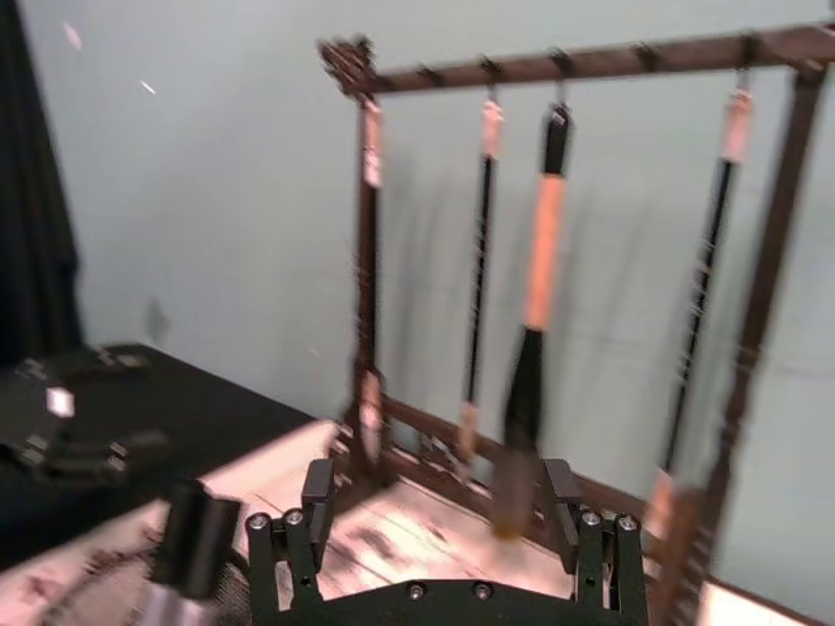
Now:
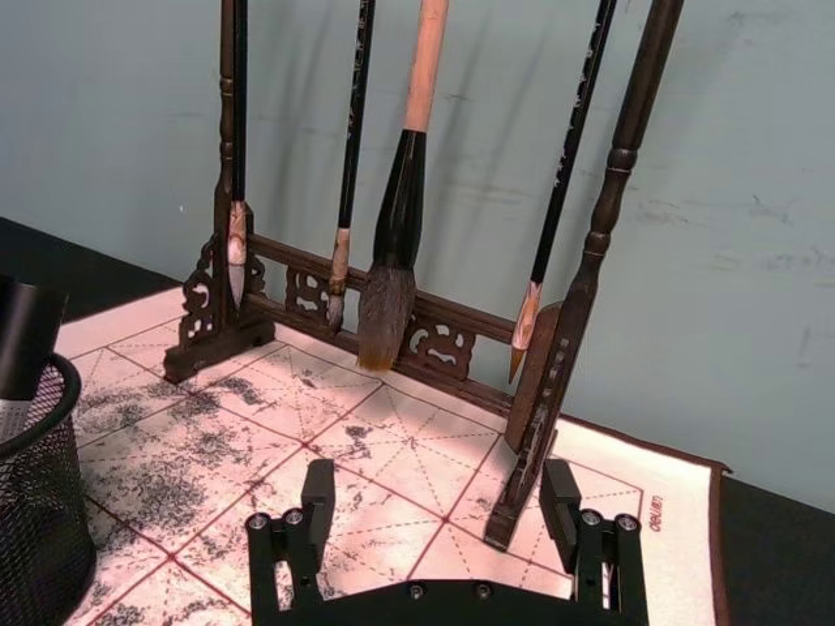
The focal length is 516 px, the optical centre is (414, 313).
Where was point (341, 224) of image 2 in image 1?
[466, 400]
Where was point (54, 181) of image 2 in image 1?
[212, 328]
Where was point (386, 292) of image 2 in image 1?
[515, 473]
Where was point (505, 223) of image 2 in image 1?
[626, 374]
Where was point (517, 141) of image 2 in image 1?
[632, 297]
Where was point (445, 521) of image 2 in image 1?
out of view
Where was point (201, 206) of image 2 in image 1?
[333, 351]
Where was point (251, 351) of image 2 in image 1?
[385, 499]
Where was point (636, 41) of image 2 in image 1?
[748, 203]
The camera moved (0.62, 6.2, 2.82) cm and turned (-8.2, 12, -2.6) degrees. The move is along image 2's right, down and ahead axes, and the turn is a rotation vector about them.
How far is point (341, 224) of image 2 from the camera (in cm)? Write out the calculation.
Same point in image 1: (466, 400)
Lens distortion: small
With the camera's turn undone = (466, 400) rotated by (8.2, -12, 2.6) degrees = (355, 325)
Shift in y = 325 − 224 = 101 px
Pixels from centre = 325 − 313 = 12 px
Depth = (focal length × move down − pixels from centre × move ahead) ÷ shift = (516 × 6.2 − 12 × 2.82) ÷ 101 = (3199.2 − 33.84) ÷ 101 = 3165.36 ÷ 101 = 31.3 cm
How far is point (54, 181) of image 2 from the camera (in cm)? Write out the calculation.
Same point in image 1: (212, 328)
Lens distortion: small
With the camera's turn undone = (212, 328) rotated by (8.2, -12, 2.6) degrees = (73, 238)
Shift in y = 238 − 181 = 57 px
Pixels from centre = 238 − 313 = -75 px
Depth = (focal length × move down − pixels from centre × move ahead) ÷ shift = (516 × 6.2 − (-75) × 2.82) ÷ 57 = (3199.2 − (-211.5)) ÷ 57 = 3410.7 ÷ 57 = 59.8 cm
